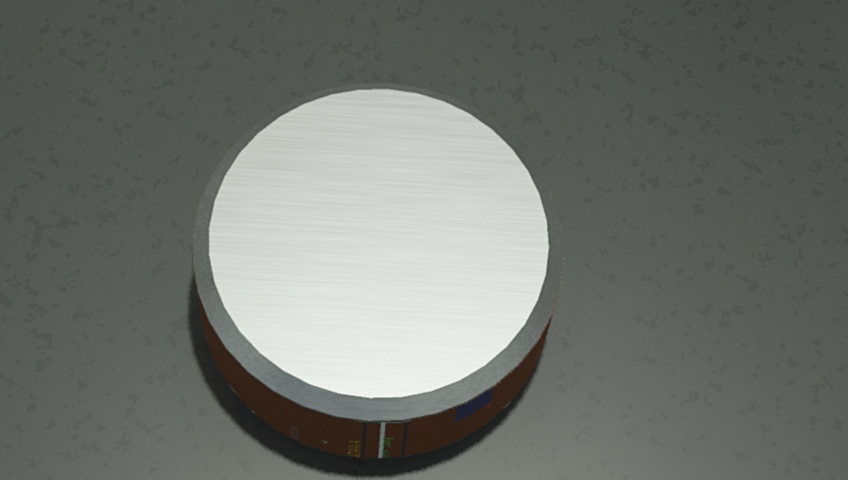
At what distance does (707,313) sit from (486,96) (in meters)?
0.080

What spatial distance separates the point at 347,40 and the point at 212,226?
0.084 meters

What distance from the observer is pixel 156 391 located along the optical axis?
1.427 ft

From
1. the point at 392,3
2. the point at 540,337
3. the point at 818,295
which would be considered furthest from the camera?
the point at 392,3

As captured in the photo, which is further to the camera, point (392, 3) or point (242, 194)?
point (392, 3)

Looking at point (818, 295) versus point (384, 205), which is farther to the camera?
point (818, 295)

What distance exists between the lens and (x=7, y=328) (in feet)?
1.444

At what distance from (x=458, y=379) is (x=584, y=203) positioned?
0.078 metres

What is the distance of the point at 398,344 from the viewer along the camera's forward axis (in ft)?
1.330

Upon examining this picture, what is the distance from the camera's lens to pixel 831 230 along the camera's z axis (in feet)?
1.513

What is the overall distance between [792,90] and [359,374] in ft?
0.493

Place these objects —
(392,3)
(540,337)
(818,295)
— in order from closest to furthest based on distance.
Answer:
(540,337) → (818,295) → (392,3)

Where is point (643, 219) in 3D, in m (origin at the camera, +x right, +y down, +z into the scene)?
(0.055, -0.005, 0.460)

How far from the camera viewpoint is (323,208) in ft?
1.373

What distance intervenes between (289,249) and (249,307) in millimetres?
17

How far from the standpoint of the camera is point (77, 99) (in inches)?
18.38

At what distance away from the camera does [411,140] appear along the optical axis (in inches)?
16.80

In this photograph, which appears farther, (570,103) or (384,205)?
(570,103)

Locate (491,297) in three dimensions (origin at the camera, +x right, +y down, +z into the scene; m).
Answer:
(0.015, 0.013, 0.411)

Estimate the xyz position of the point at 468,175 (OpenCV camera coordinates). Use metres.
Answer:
(0.010, -0.015, 0.424)

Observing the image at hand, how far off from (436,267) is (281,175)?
42mm

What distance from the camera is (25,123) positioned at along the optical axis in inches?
18.24

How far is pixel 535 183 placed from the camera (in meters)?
0.424
